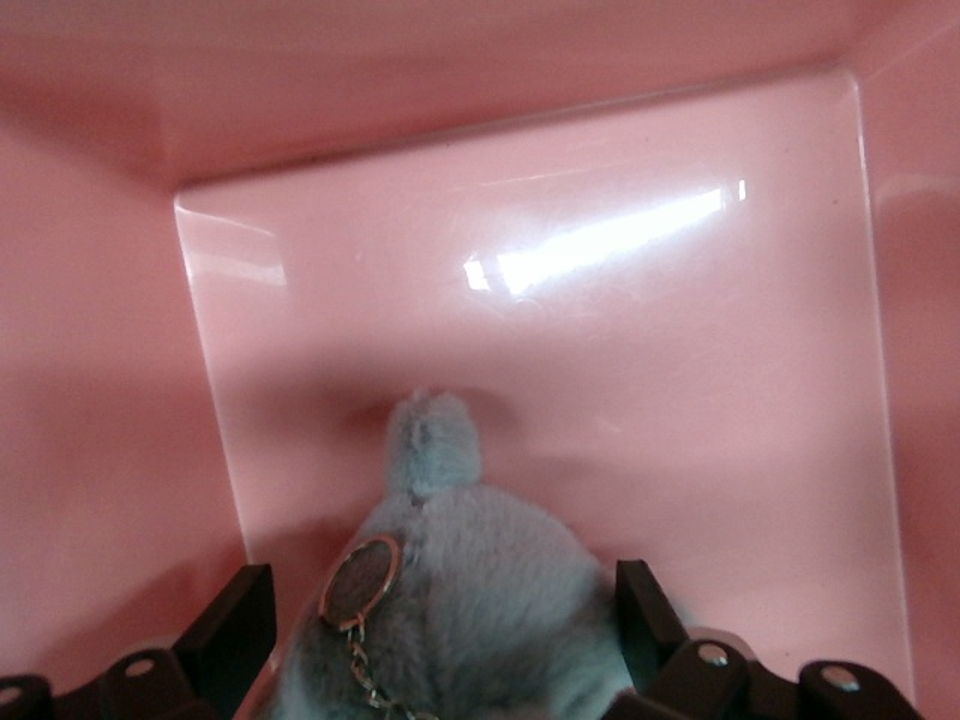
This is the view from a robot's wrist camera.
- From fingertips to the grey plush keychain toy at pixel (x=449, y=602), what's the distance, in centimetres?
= 2.5
